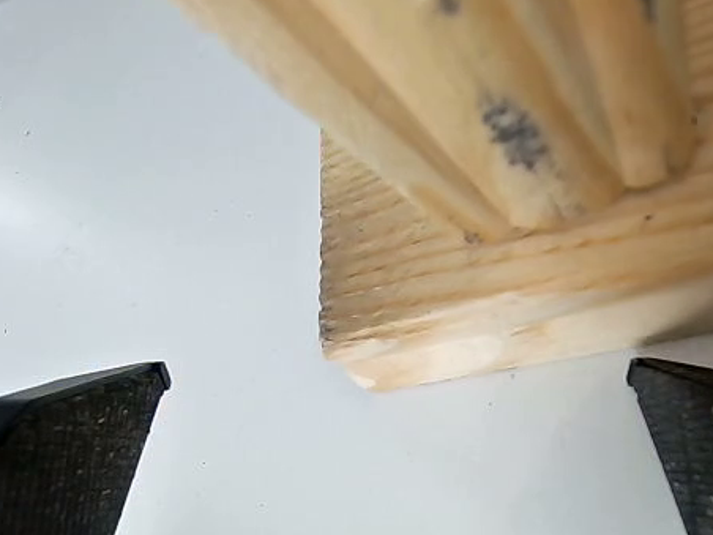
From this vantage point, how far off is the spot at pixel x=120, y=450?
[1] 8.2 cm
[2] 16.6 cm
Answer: 1
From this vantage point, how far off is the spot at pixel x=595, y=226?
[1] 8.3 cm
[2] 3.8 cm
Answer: 1
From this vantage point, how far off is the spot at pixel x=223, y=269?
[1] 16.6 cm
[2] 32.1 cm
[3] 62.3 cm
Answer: 1
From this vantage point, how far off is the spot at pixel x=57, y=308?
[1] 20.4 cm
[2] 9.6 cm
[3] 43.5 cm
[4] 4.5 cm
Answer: 1
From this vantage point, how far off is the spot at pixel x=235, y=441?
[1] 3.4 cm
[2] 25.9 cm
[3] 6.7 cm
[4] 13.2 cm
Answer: 4
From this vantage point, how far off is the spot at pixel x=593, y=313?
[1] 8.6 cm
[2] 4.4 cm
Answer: 1
